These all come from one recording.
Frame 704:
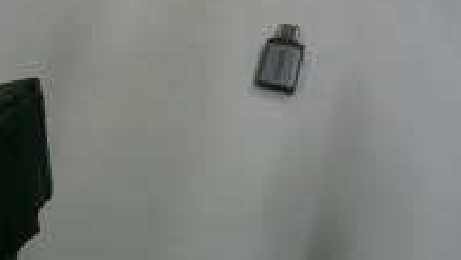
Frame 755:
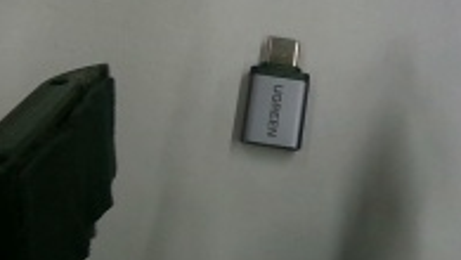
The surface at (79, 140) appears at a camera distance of 8.1 cm.
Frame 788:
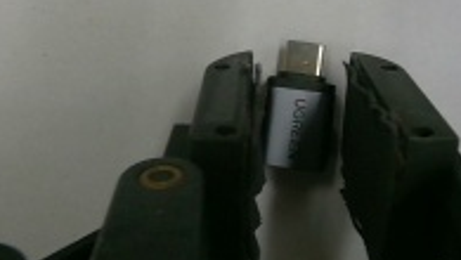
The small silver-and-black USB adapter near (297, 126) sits 9.3 cm from the camera.
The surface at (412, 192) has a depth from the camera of 7.2 cm.
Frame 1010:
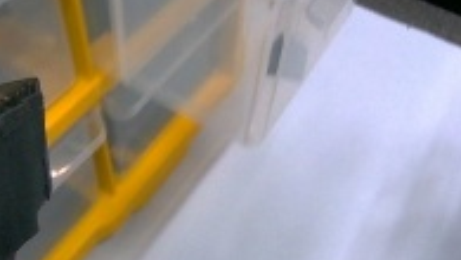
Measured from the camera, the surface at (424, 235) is 32.9 cm away.
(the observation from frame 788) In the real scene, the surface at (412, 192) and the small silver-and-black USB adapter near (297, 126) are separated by 2.7 cm, point to point.
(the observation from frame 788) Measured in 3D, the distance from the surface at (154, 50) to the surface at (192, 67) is 0.9 cm.
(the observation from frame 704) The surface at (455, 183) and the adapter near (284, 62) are 7.3 cm apart.
